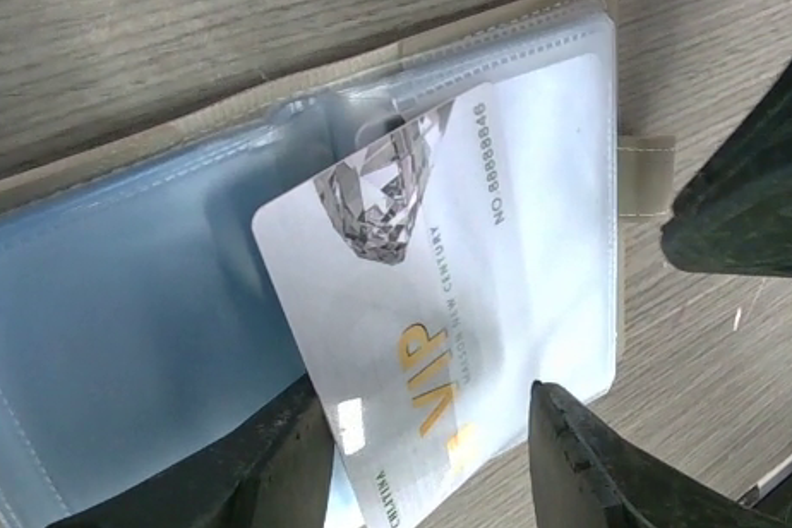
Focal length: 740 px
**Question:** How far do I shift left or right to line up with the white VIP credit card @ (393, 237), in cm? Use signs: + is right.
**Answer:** -0.6

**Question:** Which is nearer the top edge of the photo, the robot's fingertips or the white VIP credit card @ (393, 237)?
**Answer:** the white VIP credit card @ (393, 237)

